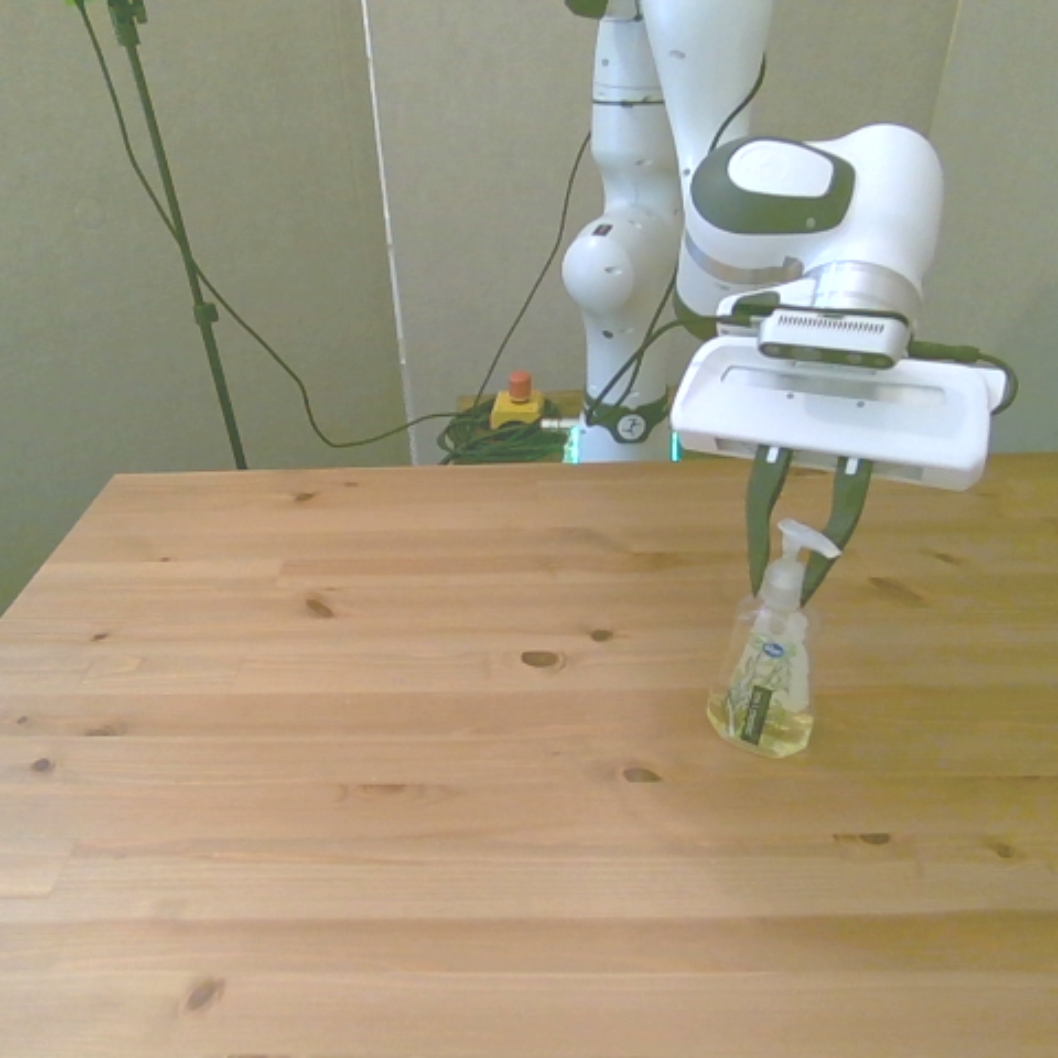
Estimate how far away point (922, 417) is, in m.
0.541
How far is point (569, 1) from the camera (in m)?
0.841
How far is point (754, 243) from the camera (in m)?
0.595
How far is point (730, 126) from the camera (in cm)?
73.6
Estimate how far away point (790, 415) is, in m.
0.574
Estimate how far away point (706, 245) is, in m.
0.617
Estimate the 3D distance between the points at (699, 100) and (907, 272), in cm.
26.6
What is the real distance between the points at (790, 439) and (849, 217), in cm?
15.8
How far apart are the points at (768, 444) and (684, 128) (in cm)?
32.7
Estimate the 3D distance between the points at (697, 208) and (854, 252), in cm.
10.9
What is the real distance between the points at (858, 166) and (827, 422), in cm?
18.5
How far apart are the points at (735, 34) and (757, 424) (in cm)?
34.0
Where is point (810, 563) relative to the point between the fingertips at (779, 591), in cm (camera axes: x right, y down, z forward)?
1.5, -1.9, -1.2
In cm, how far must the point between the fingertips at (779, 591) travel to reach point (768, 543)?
3.2
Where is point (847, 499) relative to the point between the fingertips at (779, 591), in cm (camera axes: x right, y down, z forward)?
4.1, -5.9, -0.6
